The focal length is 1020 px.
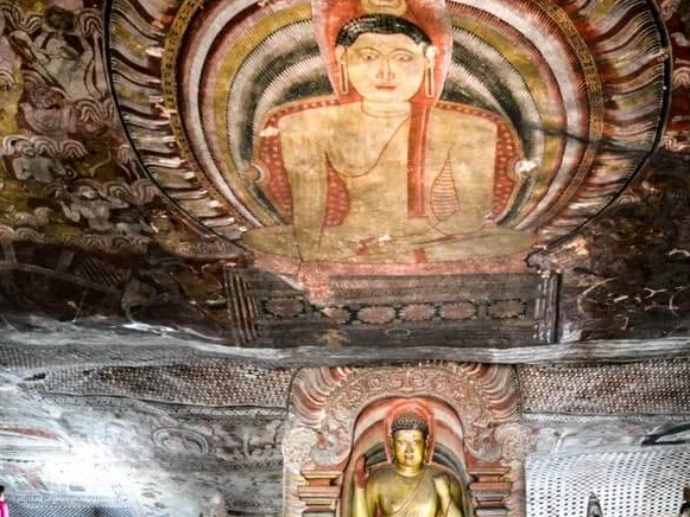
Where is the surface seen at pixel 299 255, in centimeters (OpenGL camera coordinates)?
(-33, 2, -762)

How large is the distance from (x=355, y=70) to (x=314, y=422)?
15.5 feet

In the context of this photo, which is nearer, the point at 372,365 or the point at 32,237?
the point at 32,237

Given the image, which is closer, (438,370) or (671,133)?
(671,133)

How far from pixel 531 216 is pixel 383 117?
148 cm

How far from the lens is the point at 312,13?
549 centimetres

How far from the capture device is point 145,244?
290 inches

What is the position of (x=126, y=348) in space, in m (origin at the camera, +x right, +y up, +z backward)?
(-1.88, -0.77, -9.00)

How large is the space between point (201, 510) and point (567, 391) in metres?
4.87

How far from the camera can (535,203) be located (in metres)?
6.84

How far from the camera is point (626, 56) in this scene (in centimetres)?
552

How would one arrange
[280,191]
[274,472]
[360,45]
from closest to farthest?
[360,45] < [280,191] < [274,472]

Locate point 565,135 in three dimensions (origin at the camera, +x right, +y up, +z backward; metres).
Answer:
(1.36, 0.75, -6.16)

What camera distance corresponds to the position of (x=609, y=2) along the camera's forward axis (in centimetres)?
522

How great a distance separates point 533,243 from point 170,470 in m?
5.70

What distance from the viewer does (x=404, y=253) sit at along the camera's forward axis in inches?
299

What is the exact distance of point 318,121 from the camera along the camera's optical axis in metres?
6.18

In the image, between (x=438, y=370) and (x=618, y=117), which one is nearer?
(x=618, y=117)

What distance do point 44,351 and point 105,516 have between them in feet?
13.7

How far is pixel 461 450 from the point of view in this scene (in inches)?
375

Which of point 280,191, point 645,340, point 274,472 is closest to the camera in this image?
point 280,191

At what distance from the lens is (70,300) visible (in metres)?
8.04

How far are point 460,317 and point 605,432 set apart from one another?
287 centimetres
